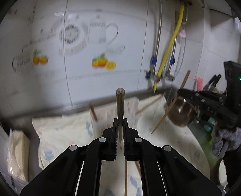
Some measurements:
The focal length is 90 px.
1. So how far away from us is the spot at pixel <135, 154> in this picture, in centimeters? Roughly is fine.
7cm.
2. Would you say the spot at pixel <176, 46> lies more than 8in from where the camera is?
Yes.
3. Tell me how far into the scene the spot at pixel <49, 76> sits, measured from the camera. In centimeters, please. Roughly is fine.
26cm.
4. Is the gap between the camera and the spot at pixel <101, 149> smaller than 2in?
No.
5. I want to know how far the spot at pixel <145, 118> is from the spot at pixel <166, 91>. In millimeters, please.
276mm.
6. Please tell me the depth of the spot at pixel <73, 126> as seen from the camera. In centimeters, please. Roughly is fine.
36cm.
